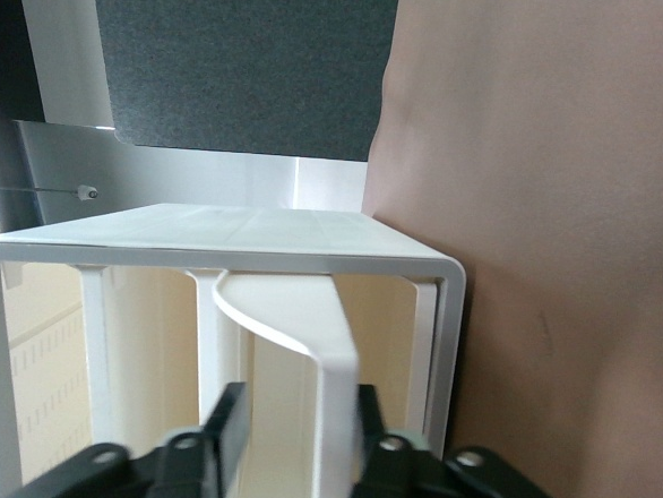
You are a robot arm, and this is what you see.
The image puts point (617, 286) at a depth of 14.8 cm.
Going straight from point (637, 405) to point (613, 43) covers 12.5 cm.
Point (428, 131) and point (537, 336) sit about 23.7 cm from each other.
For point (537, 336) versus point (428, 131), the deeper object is point (428, 131).
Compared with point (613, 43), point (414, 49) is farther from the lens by 29.3 cm.
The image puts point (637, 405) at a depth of 13.5 cm.
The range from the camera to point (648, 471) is 12.9 cm.
